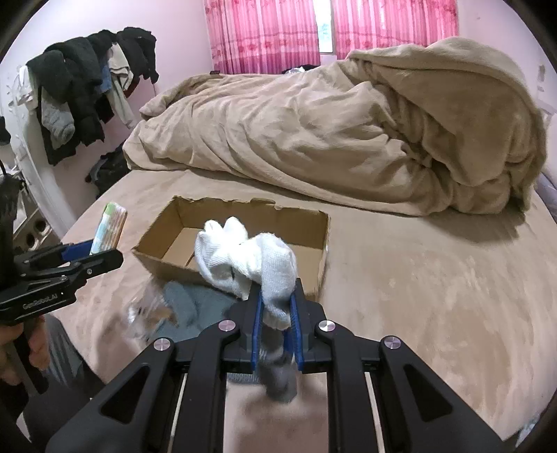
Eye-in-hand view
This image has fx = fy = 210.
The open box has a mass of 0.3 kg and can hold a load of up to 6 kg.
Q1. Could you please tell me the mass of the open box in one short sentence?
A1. The open box has a mass of 0.3 kg.

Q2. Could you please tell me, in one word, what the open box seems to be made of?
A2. Cardboard

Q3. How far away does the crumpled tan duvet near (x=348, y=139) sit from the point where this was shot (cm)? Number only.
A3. 32.4

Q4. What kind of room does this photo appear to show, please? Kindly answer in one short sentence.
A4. It appears to be a bedroom.

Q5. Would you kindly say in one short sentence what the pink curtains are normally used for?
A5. They are normally used to cover a window for privacy and to block light.

